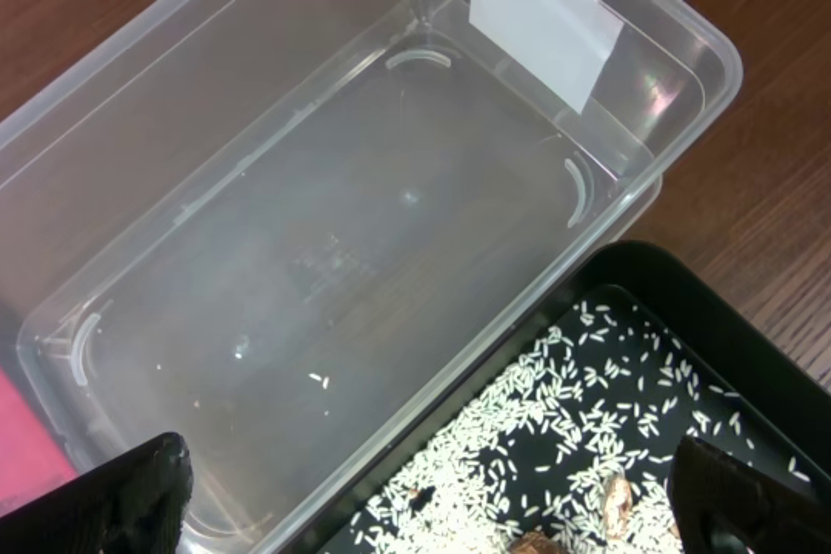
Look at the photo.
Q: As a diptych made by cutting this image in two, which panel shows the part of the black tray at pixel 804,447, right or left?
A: right
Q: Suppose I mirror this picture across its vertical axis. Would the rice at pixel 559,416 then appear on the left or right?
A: left
